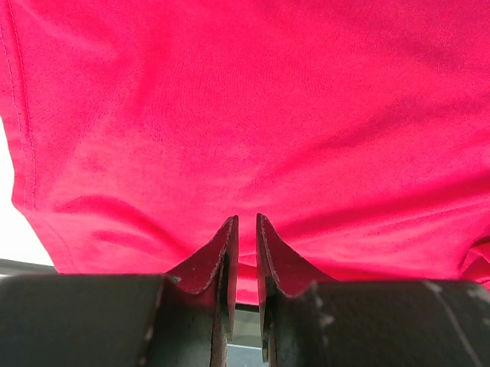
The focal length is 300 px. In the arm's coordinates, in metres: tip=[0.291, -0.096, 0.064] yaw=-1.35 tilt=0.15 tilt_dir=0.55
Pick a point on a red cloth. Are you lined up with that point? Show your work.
Red cloth: pixel (161, 118)
Spot straight below the gripper: (250, 155)
Gap right in the image ≈ -0.053 m
Gap up in the image ≈ 0.025 m
Image right, in the arm's axes = (cos(yaw), sin(yaw)) = (cos(-1.35), sin(-1.35)) = (0.219, -0.976)
Image up, in the arm's axes = (-sin(yaw), cos(yaw)) = (0.976, 0.219)
Move = gap right × image right + gap up × image up = -0.053 × (0.219, -0.976) + 0.025 × (0.976, 0.219) = (0.013, 0.057) m
Goal = tip + move = (0.291, -0.096) + (0.013, 0.057) = (0.304, -0.039) m
Length of the move = √(0.013² + 0.057²) = 0.058 m
Lined up (within 0.02 m)? 0.058 ≥ 0.02, so no
